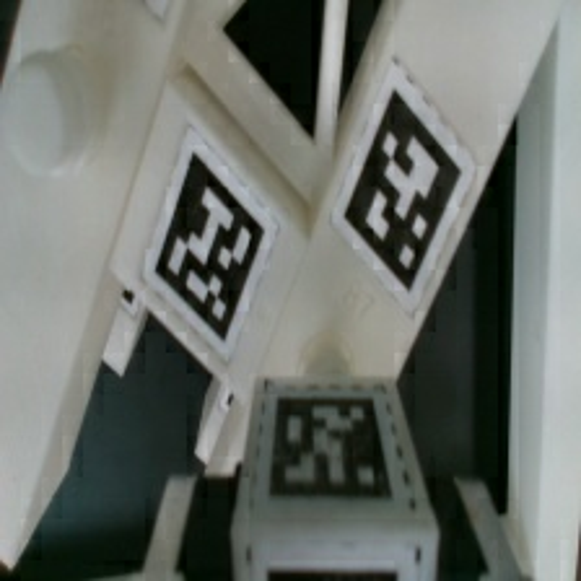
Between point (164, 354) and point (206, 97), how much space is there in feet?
0.425

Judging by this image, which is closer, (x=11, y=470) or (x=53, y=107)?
(x=53, y=107)

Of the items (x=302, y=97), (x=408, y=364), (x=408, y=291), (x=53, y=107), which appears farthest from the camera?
(x=408, y=364)

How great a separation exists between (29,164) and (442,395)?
192 millimetres

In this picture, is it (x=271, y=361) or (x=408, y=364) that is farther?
(x=408, y=364)

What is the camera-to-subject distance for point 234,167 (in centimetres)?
9.9

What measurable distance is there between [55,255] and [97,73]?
2.8cm

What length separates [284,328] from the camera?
0.107 meters

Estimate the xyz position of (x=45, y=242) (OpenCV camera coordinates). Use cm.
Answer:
(-6.0, -0.6, 10.0)

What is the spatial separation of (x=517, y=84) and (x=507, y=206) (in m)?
0.116

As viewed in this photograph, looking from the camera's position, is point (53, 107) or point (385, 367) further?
point (385, 367)

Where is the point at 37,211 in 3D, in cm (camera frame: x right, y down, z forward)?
(-6.2, -1.0, 9.8)

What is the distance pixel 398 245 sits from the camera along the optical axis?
0.339 feet

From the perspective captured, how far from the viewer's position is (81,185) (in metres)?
0.098

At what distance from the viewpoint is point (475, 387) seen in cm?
21.4

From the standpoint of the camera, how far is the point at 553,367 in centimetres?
18.4

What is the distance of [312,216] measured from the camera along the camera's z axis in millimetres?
106

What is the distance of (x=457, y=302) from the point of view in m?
0.207

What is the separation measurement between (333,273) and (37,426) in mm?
81

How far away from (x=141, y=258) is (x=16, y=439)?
45 millimetres

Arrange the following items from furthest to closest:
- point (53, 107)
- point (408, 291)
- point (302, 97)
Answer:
point (302, 97)
point (408, 291)
point (53, 107)

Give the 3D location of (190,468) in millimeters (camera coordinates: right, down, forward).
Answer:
(-57, 57, 226)

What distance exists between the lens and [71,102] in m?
0.083
